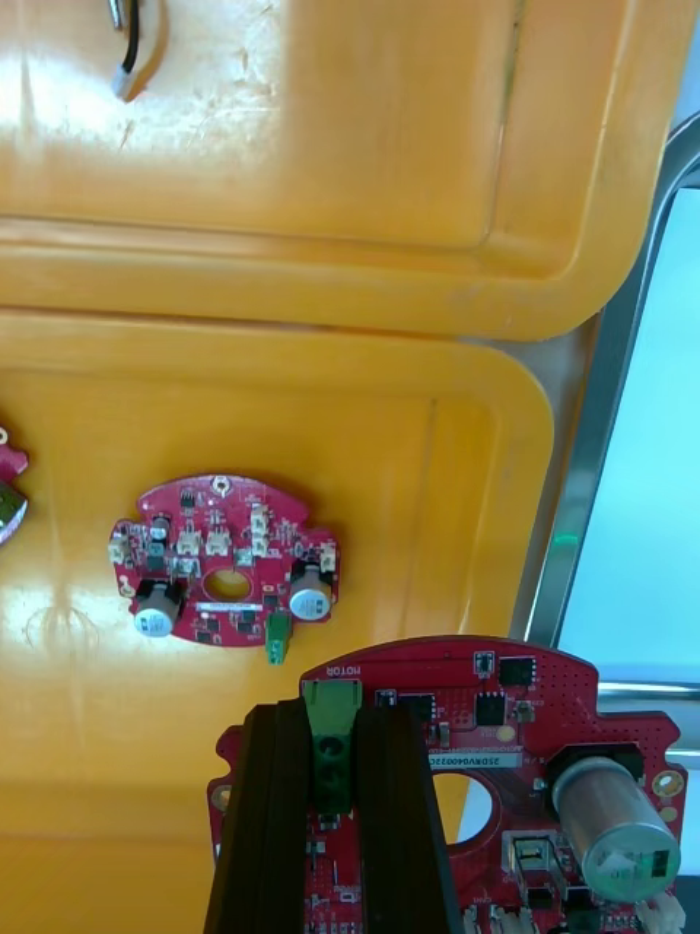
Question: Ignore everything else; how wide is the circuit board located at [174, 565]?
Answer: 92 millimetres

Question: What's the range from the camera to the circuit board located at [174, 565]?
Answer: 229 millimetres

